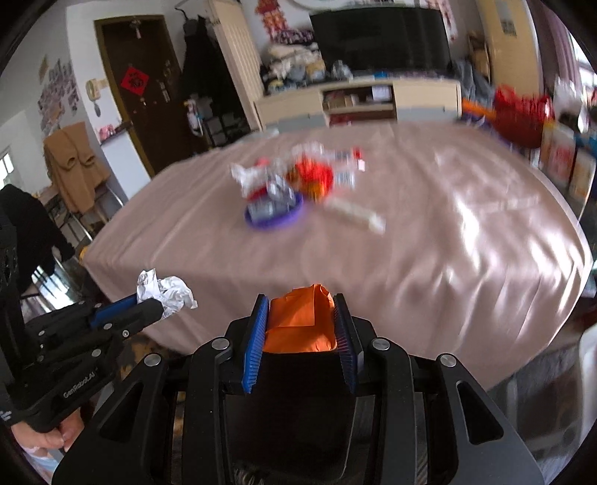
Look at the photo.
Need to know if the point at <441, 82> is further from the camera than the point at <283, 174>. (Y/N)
Y.

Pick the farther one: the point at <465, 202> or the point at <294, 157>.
point at <294, 157>

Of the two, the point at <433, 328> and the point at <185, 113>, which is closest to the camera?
point at <433, 328>

